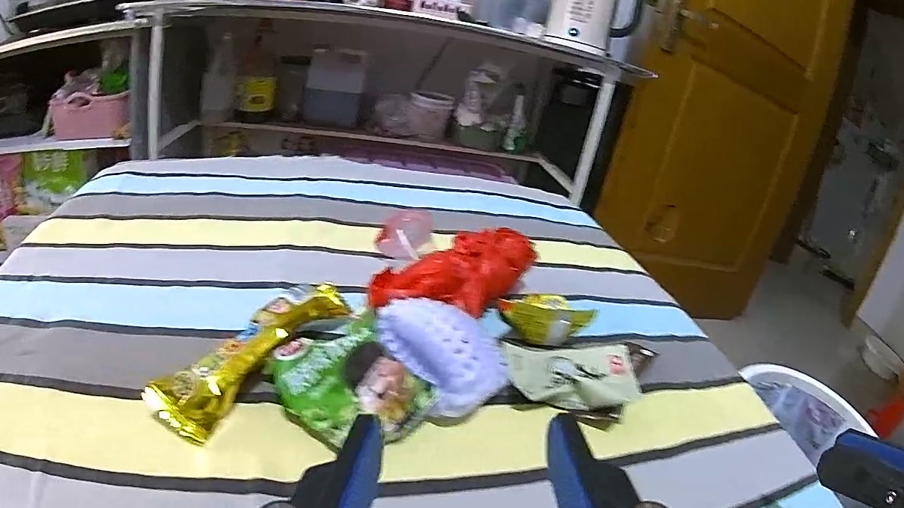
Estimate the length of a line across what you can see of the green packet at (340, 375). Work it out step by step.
Physical size ≈ 6.2 cm
Edges: (309, 339), (396, 440)
Size in the image = √((396 − 309)² + (440 − 339)²) = 133 px
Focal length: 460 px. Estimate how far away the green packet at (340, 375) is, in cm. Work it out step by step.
Distance from the camera = focal length × physical size / size in the image = 460 × 6.2 / 133 = 21.4 cm
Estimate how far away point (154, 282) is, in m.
0.26
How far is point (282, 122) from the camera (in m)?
1.10
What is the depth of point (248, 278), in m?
0.29
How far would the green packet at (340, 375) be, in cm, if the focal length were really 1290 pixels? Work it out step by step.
Distance from the camera = focal length × physical size / size in the image = 1290 × 6.2 / 133 = 60.1 cm
